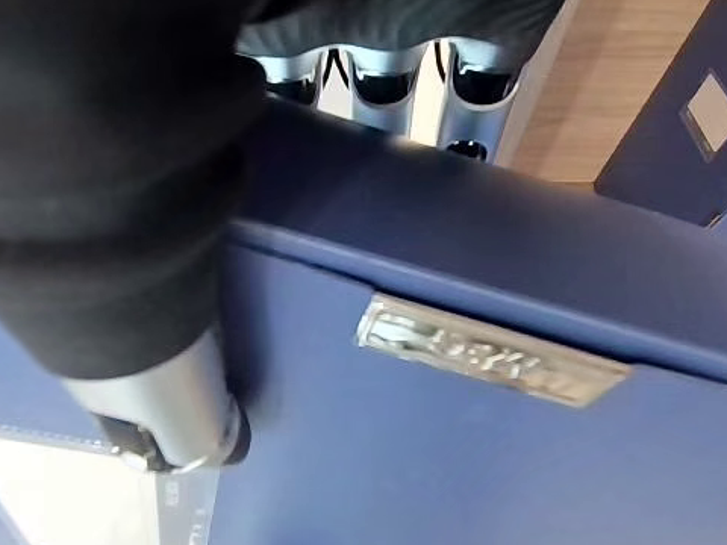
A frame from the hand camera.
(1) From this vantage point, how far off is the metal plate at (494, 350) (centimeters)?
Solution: It's 8.5 cm away.
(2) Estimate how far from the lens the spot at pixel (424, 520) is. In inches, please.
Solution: Maybe 5.8 in.
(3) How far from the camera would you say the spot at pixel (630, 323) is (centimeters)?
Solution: The depth is 8.4 cm.
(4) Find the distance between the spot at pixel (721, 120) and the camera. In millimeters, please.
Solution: Close to 533 mm.
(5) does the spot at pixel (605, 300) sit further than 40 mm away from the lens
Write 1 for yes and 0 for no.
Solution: 1
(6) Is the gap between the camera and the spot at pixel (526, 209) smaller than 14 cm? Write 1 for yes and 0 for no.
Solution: 1
